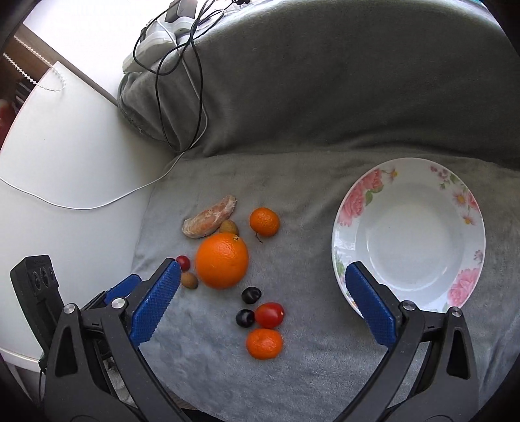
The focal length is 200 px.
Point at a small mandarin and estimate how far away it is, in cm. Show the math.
Pixel: (264, 221)
Edges: (258, 207), (270, 237)
Span in the image = √((270 - 258)² + (237 - 207)²) = 32 px
Actual span ≈ 3.7 cm
Depth = focal length × actual span / span in the image = 200 × 3.7 / 32 = 23.1 cm
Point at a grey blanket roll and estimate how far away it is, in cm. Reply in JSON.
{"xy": [341, 81], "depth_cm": 17.5}
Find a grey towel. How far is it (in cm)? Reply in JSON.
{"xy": [311, 373], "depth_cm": 15.8}
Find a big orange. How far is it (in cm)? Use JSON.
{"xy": [222, 261], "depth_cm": 21.2}
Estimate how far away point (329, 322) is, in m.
0.180
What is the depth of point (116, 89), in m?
0.285
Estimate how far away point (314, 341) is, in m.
0.177
